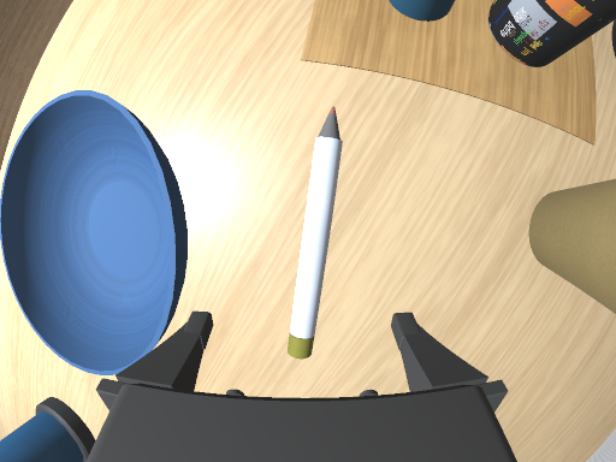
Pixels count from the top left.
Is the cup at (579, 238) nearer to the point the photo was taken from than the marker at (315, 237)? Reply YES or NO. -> YES
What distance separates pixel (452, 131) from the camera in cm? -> 16.0
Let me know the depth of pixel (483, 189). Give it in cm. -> 16.1
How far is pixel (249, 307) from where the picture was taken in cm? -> 18.7
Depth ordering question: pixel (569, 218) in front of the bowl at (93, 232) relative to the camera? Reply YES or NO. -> YES
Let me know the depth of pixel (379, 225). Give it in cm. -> 17.1
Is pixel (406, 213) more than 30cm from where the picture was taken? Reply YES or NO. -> NO
